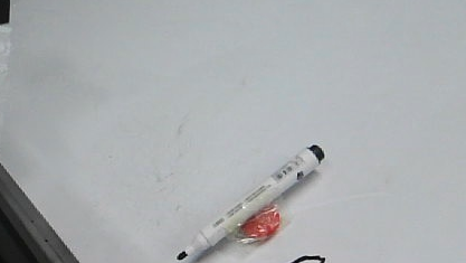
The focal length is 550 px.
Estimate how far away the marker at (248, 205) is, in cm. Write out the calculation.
Actual size ≈ 13.3 cm
Edges: (180, 259), (321, 149)
Size in pixels = √((321 − 180)² + (259 − 149)²) = 179 px
Distance from the camera = focal length × actual size / size in pixels = 550 × 13.3 / 179 = 40.9 cm
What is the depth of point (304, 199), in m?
0.403
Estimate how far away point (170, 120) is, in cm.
51.1
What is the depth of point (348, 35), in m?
0.475
